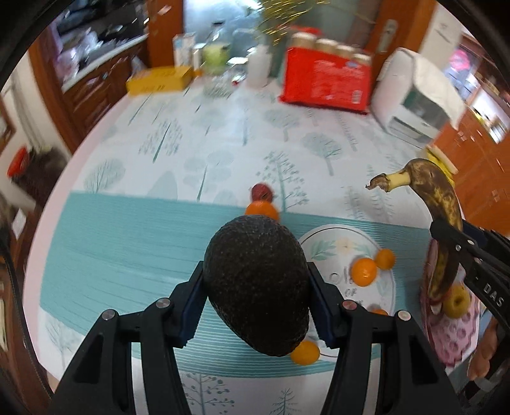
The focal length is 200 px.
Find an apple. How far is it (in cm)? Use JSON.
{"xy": [261, 192], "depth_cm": 26.1}
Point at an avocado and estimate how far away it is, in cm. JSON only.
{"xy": [255, 270], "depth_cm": 7.7}
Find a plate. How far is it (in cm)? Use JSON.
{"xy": [335, 245], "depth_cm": 26.8}
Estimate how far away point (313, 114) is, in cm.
43.1
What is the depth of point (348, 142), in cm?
39.4
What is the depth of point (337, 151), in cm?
37.0
